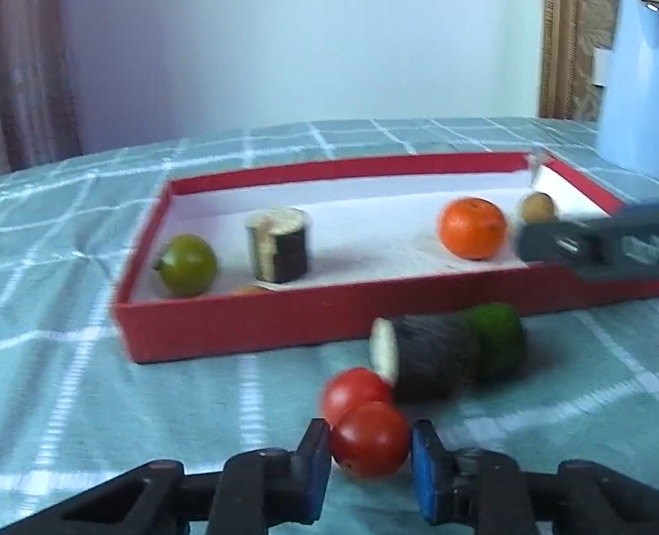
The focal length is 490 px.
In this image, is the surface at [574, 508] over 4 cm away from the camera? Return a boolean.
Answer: true
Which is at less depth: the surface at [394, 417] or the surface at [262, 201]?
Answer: surface at [394, 417]
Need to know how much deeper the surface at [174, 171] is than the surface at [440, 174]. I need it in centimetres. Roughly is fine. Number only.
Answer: 11
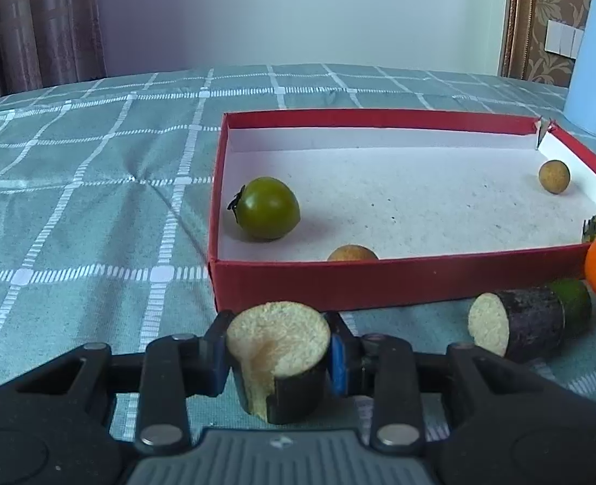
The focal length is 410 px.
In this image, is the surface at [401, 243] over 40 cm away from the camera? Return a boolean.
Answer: false
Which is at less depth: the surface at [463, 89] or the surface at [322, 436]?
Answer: surface at [322, 436]
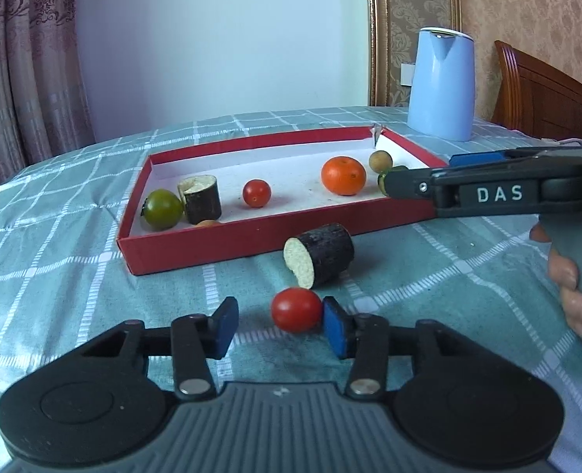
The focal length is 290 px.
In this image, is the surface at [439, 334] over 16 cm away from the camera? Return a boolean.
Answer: false
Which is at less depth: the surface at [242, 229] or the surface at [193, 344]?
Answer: surface at [193, 344]
